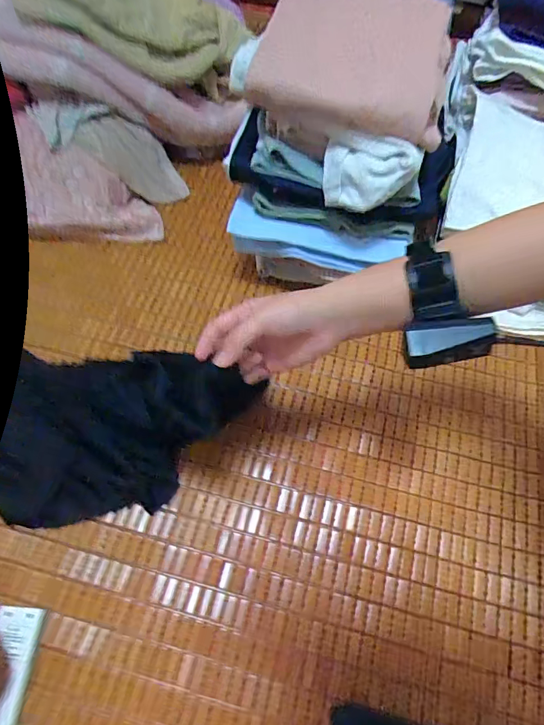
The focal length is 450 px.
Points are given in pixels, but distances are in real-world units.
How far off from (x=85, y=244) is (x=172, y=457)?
1.284ft

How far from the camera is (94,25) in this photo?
65.3 cm

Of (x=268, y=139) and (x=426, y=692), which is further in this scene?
(x=268, y=139)

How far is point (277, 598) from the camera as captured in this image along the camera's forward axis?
1.650 ft

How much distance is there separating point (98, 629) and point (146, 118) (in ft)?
2.355

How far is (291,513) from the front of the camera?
21.47 inches

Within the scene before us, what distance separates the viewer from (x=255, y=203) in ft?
1.935

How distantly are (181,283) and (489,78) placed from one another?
1.900 ft

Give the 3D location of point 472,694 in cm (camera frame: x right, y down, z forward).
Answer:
(20.4, 33.9, 45.8)

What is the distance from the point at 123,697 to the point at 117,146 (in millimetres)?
739

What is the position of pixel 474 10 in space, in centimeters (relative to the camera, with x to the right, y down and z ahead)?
(54.7, -95.4, 121.7)

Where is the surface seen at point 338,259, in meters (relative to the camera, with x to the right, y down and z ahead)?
(0.088, -0.136, 0.598)

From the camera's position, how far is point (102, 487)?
541 millimetres

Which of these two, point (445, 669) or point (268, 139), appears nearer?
point (445, 669)

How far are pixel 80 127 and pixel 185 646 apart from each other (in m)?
0.720

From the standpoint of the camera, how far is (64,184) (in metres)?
0.681

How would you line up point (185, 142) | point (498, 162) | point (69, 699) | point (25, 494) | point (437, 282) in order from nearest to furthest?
point (437, 282)
point (69, 699)
point (25, 494)
point (498, 162)
point (185, 142)

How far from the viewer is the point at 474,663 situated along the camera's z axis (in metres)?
0.472

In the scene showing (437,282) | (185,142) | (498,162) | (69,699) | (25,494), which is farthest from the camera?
(185,142)

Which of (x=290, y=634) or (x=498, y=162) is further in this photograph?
(x=498, y=162)

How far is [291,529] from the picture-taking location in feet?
1.760

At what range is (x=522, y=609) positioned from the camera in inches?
19.47

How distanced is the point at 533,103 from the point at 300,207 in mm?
455
